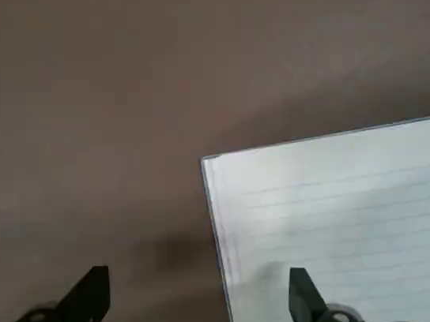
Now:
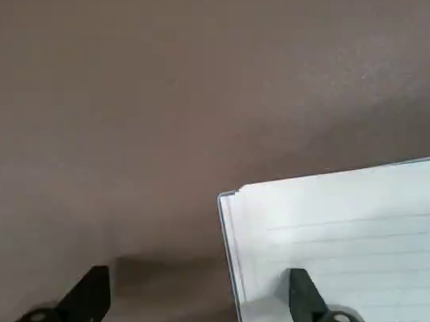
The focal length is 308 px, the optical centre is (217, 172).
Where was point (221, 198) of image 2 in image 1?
[205, 161]
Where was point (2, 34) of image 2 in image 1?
[4, 12]
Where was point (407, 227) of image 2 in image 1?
[362, 185]
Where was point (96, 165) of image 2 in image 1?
[94, 133]
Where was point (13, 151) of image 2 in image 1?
[18, 120]
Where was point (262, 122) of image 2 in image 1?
[240, 95]
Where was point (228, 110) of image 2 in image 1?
[211, 84]
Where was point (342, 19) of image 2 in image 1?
[312, 3]
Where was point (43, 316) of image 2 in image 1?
on the gripper
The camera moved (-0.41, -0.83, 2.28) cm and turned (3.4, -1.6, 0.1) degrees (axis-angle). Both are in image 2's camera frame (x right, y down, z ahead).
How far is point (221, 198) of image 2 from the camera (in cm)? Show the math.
Match in image 1: (205, 161)
Lens distortion: small
Without the rotation = (205, 161) rotated by (-3.4, 1.6, -0.1) degrees = (214, 179)
Parallax in y = 179 - 198 = -19 px
Pixels from centre = 179 - 172 = 7 px
Depth = (focal length · move down - pixels from centre · move ahead) / parallax = (308 · (-0.83) - 7 · 2.28) / (-19) = (-255.64 - 15.96) / (-19) = -271.6 / (-19) = 14.3 cm
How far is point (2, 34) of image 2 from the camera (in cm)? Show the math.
Match in image 1: (4, 12)
Lens distortion: small
Without the rotation = (4, 12) rotated by (-3.4, 1.6, -0.1) degrees = (22, 38)
Parallax in x = 22 - 2 = 20 px
Pixels from centre = 22 - 217 = -195 px
Depth = (focal length · move right - pixels from centre · move ahead) / parallax = (308 · (-0.41) - (-195) · 2.28) / 20 = (-126.28 - (-444.6)) / 20 = 318.32 / 20 = 15.9 cm
